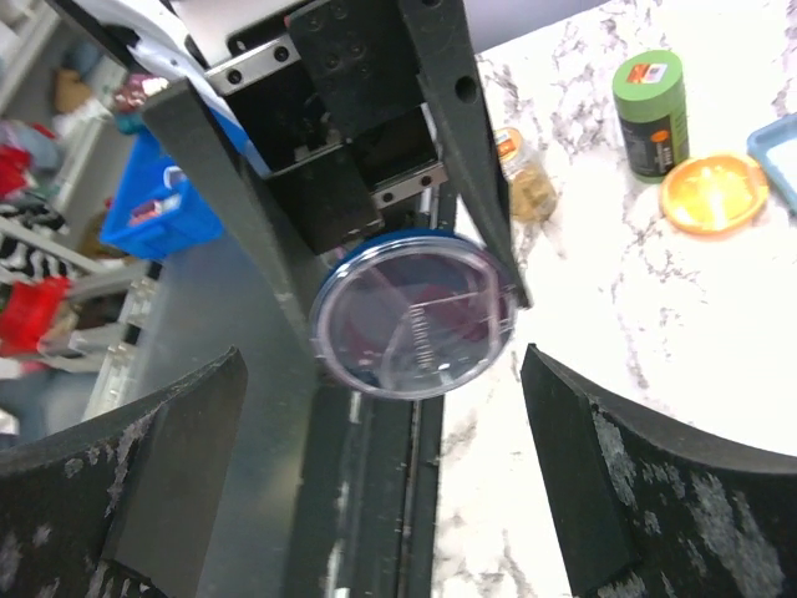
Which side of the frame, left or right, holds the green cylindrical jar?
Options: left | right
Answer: right
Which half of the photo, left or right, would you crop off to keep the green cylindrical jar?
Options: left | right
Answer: left
